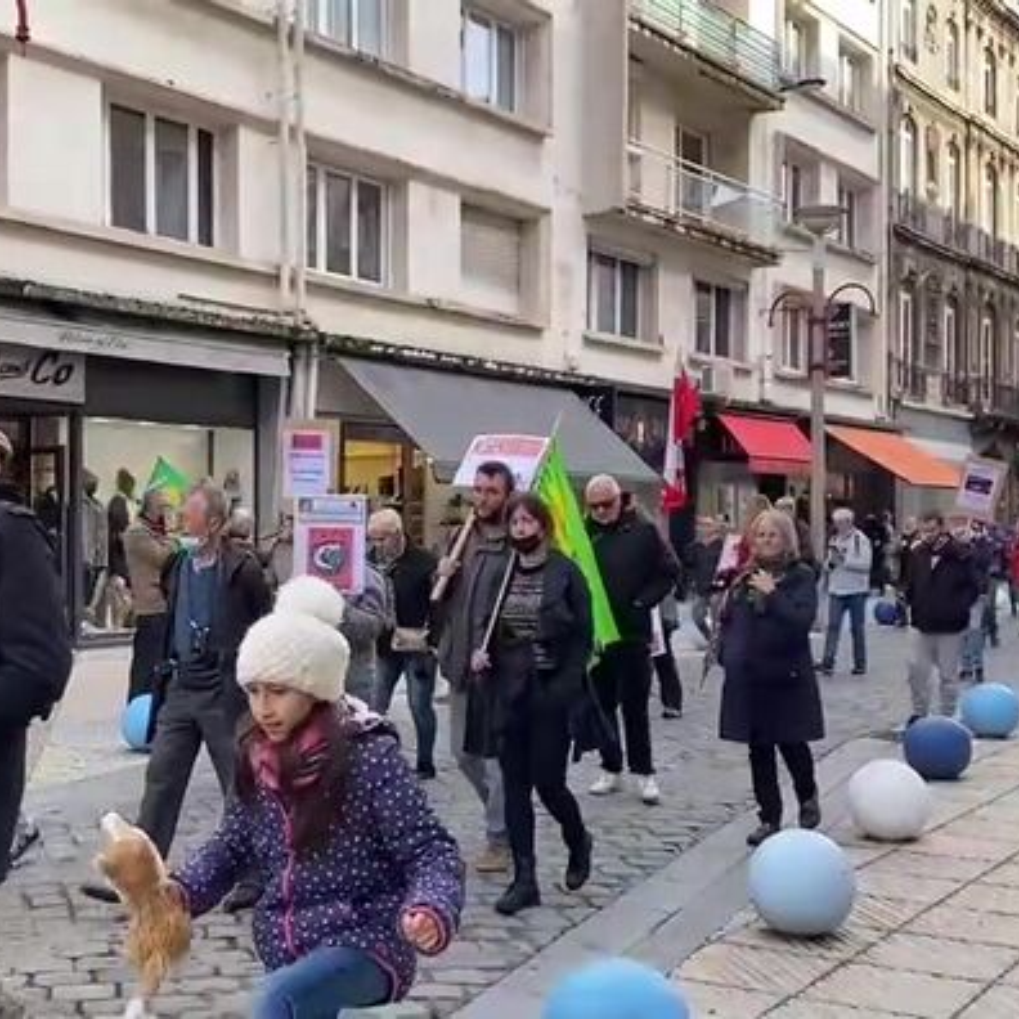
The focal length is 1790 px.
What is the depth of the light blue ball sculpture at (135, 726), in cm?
1140.6
